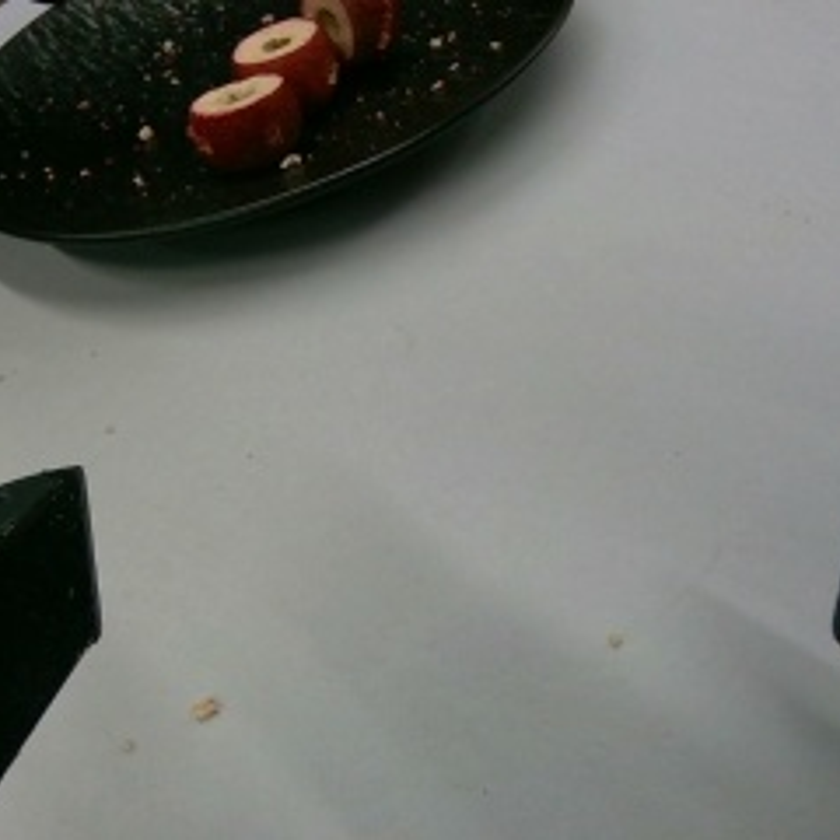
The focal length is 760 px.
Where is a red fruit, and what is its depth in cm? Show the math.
Position in the image: (243, 131)
Opposite edges: (191, 138), (300, 111)
Size in pixels = √((300 - 191)² + (138 - 111)²) = 112 px
Physical size ≈ 3.0 cm
Distance from the camera = focal length × physical size / size in pixels = 760 × 3.0 / 112 = 20.4 cm
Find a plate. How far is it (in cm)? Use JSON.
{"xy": [68, 166], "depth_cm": 22.9}
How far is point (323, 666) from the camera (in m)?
0.129
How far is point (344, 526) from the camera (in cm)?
14.5
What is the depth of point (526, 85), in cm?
22.5
